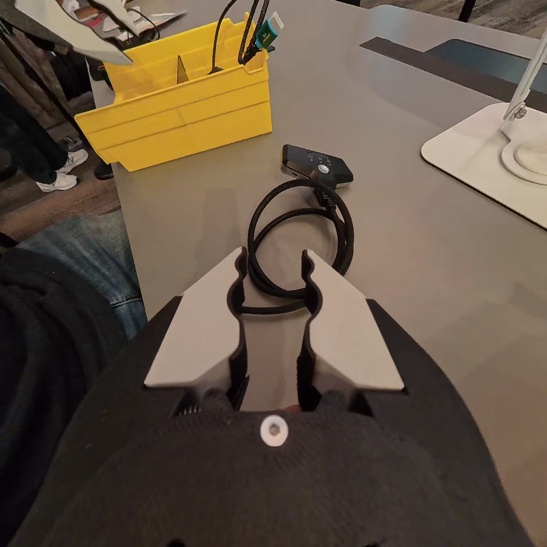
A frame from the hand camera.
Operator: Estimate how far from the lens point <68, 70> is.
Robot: 1473 mm.
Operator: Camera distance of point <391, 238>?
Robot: 261 mm.
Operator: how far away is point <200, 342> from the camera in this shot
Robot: 74 mm.
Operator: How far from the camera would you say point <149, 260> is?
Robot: 305 mm.
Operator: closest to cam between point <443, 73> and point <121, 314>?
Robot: Point <121, 314>.
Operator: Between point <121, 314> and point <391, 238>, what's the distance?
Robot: 345 mm.
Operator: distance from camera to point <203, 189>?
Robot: 356 mm.
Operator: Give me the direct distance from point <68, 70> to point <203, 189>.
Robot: 2021 mm.
